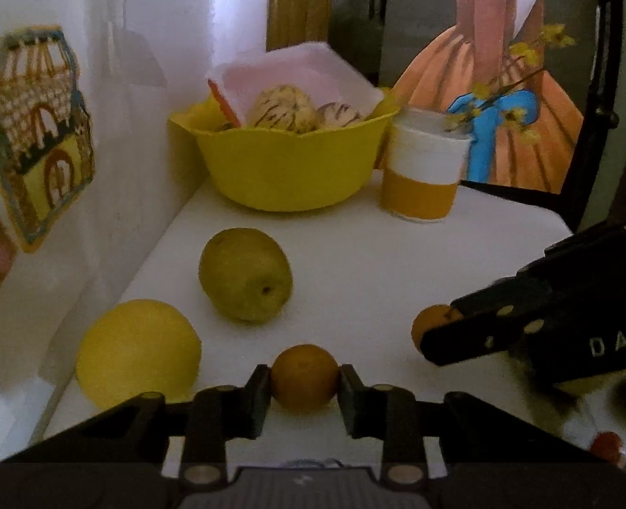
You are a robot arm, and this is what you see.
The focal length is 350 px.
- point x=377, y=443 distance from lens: 0.145 meters
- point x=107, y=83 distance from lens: 0.174 meters
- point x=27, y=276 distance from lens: 0.115 meters
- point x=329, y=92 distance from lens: 0.317 meters
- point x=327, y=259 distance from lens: 0.271 meters
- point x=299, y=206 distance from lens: 0.305 meters
